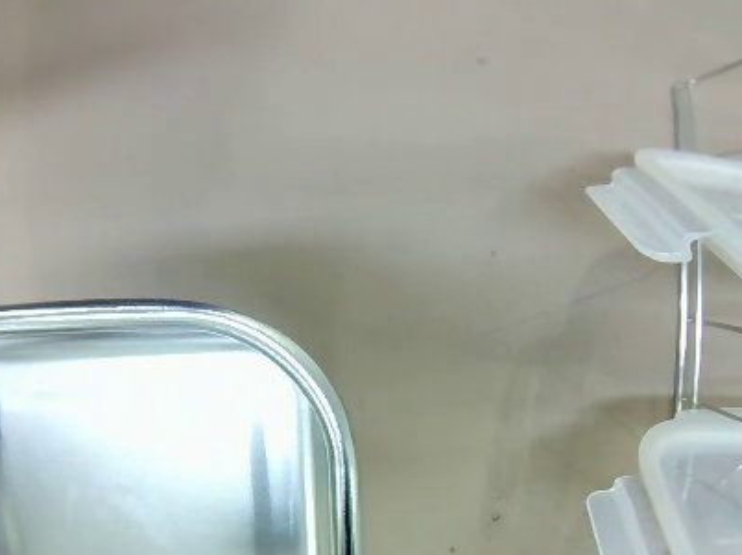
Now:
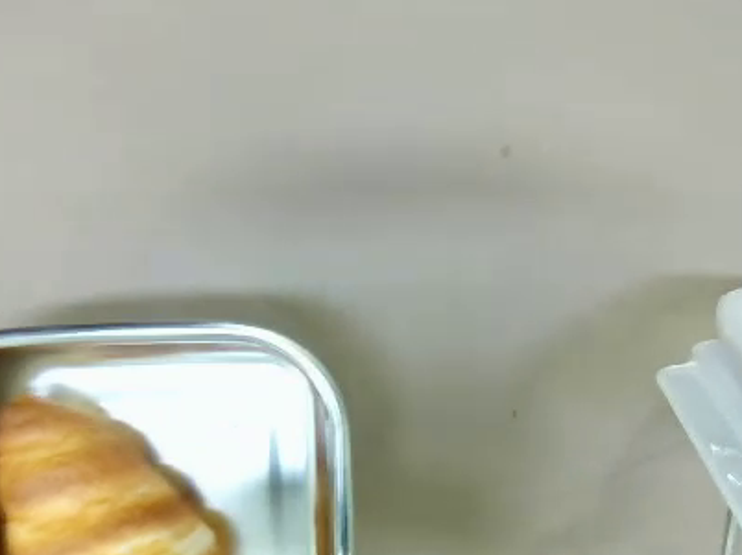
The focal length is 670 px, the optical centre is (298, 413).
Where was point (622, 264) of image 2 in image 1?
[570, 142]
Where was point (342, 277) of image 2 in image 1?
[358, 151]
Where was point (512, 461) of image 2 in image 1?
[492, 291]
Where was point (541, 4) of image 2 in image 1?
out of view
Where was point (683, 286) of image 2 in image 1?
[620, 159]
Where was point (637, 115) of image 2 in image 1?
[577, 34]
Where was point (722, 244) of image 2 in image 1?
[650, 128]
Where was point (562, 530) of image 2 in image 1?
[536, 348]
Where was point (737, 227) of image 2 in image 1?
[662, 116]
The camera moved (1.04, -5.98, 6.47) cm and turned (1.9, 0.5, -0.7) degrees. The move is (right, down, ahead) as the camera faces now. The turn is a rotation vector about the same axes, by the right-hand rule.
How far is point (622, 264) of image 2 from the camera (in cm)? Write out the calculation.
Match in image 1: (570, 142)
Lens distortion: too large to triangulate
Depth by eye ≈ 20.2 cm
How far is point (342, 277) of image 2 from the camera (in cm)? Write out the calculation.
Match in image 1: (358, 151)
Lens distortion: too large to triangulate
Depth by eye ≈ 21.0 cm
